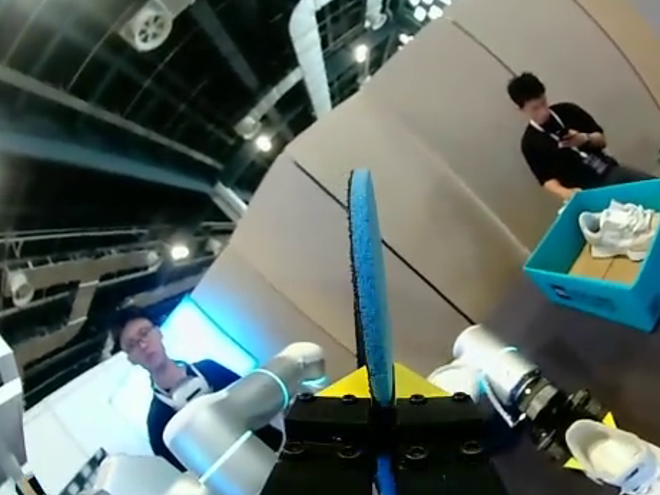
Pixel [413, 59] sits 1.6 meters from the camera.
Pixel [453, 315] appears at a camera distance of 1.7 meters.
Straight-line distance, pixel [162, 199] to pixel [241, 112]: 2.3 meters.
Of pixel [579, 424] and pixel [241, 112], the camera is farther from pixel [241, 112].
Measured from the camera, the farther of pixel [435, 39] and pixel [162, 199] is pixel [162, 199].
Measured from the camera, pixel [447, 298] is 1.7 meters away.
